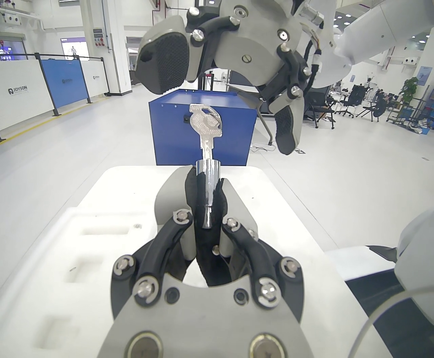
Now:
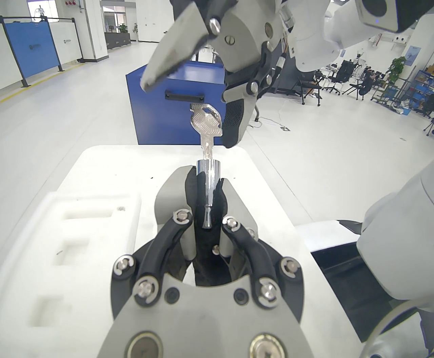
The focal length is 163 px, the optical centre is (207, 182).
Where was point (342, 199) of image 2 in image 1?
[369, 223]
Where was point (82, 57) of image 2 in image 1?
[108, 91]
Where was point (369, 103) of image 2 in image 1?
[385, 124]
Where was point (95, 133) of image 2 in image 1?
[116, 157]
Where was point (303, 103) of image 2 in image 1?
[316, 126]
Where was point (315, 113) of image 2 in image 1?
[329, 136]
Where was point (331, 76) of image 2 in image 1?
[343, 100]
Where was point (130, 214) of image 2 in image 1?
[146, 231]
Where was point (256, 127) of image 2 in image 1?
[270, 151]
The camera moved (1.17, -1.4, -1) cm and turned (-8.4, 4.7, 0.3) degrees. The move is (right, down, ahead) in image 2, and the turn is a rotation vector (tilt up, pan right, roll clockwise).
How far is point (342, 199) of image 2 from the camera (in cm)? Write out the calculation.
In image 1: (369, 223)
Lens distortion: too large to triangulate
Depth by eye ≈ 146.2 cm
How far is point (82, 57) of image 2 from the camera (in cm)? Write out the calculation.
In image 1: (108, 91)
Lens distortion: too large to triangulate
Depth by eye ≈ 454.6 cm
